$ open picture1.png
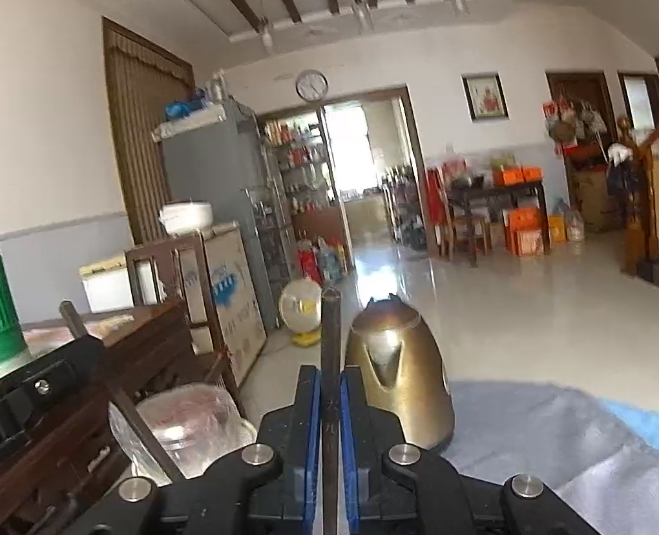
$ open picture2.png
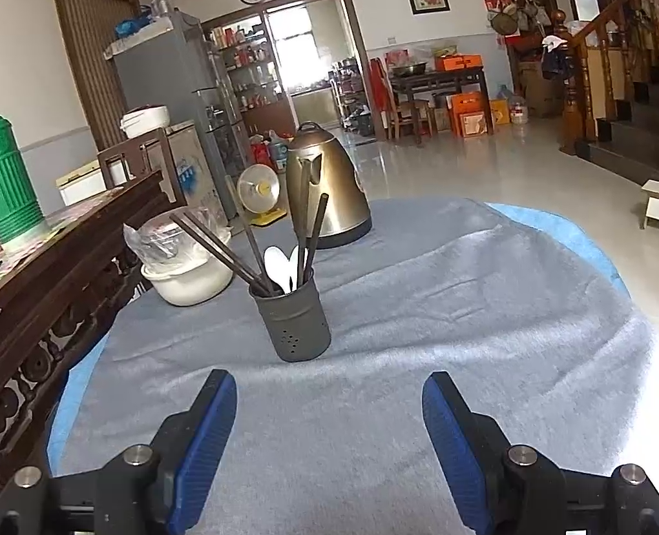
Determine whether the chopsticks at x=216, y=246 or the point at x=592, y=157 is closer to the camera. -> the chopsticks at x=216, y=246
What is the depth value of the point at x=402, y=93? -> 4.18 m
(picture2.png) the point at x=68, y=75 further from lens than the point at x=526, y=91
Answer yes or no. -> no
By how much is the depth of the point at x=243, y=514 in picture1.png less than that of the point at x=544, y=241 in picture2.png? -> 0.50 m
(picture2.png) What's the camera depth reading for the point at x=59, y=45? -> 1.90 m
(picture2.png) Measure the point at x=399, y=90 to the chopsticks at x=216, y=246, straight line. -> 4.21 m
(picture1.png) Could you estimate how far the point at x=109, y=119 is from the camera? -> 2.20 m
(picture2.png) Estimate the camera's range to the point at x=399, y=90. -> 4.09 m
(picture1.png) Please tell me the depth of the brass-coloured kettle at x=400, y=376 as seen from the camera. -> 0.49 m
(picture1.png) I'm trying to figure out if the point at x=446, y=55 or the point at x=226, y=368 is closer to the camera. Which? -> the point at x=226, y=368
